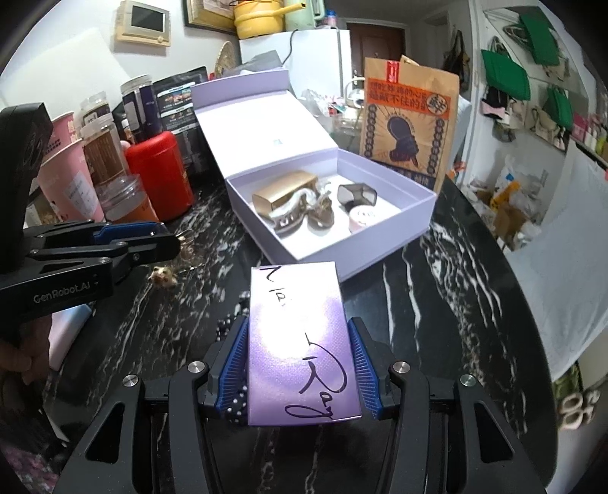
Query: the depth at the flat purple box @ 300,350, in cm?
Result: 10.2 centimeters
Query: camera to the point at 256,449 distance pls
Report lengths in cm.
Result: 13.3 centimeters
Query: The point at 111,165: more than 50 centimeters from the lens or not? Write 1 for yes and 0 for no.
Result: 0
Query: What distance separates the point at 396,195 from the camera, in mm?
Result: 329 millimeters
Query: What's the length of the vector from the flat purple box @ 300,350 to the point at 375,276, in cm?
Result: 17.2 centimeters
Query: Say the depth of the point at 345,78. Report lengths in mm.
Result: 809 millimeters
